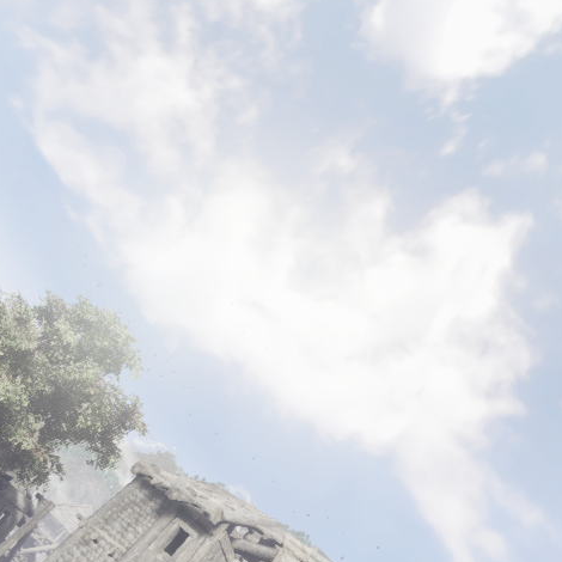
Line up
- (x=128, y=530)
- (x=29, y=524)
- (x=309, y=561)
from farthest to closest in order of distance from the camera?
(x=29, y=524)
(x=128, y=530)
(x=309, y=561)

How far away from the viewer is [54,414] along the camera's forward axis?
2067 cm

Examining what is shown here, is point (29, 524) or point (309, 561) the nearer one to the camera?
point (309, 561)

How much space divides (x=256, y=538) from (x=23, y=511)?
18.2 metres

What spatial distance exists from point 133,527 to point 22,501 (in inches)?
699

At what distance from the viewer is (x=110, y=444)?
2007cm

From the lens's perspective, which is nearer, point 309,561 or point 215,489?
point 309,561

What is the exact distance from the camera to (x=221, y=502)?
18.4 m

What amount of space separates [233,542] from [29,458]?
9.66 meters

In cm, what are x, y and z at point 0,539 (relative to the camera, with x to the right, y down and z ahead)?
(-1941, 1808, 2552)

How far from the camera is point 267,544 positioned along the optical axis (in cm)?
1860

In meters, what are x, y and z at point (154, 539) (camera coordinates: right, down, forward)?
(-5.13, 10.61, 14.98)

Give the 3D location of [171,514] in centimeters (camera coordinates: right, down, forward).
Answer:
(-464, 1000, 1567)

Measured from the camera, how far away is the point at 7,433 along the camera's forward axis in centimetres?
1577

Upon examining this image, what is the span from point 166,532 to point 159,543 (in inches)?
17.9

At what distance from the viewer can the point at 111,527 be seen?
50.7 ft

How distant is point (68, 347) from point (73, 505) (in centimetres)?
5411

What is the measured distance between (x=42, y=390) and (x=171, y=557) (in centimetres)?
1009

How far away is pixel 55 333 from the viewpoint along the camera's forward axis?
780 inches

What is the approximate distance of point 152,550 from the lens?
14531 millimetres

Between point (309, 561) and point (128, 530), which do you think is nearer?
point (309, 561)

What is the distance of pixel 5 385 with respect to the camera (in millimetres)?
13972

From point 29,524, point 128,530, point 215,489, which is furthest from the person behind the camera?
point 215,489
